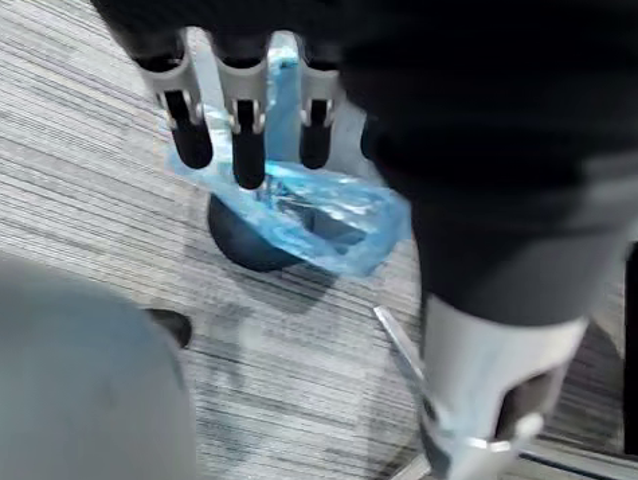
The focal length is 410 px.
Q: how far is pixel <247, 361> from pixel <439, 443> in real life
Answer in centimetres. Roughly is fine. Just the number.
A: 51
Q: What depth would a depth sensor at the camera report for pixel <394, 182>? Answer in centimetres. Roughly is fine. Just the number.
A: 6
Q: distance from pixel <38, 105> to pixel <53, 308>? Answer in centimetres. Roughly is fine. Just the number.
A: 50
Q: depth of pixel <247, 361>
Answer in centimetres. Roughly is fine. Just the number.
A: 57
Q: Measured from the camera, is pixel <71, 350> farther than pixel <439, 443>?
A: Yes.
